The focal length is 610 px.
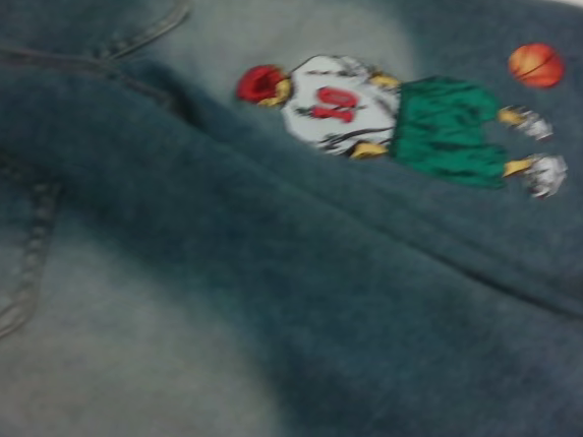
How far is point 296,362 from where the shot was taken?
261 mm

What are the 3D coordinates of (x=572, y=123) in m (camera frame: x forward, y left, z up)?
(0.316, -0.143, 0.048)

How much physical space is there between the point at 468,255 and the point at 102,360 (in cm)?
16.6

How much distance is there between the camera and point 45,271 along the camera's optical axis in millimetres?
272

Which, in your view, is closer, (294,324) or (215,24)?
(294,324)

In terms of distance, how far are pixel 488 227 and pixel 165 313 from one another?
154mm

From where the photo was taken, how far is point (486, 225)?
0.956 ft

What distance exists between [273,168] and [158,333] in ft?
0.297

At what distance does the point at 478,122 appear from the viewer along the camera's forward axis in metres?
0.314

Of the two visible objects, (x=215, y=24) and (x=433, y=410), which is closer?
(x=433, y=410)

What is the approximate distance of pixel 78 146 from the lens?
0.928 ft

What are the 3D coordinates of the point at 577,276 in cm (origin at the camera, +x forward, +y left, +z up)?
(28.2, -12.9, -2.6)

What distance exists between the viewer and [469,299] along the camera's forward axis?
270mm

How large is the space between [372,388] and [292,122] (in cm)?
13.6

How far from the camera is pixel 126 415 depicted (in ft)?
0.819

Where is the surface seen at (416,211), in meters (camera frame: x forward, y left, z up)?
(0.293, -0.059, 0.003)

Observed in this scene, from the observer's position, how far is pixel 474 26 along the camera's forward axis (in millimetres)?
340

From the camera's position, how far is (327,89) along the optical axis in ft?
1.055

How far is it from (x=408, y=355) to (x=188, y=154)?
0.425 ft
